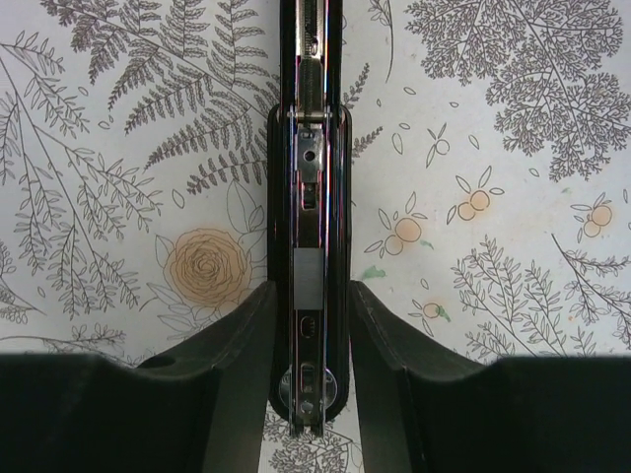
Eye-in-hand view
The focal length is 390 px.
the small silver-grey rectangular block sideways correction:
left: 2 millimeters
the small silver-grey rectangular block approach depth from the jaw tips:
15 millimeters
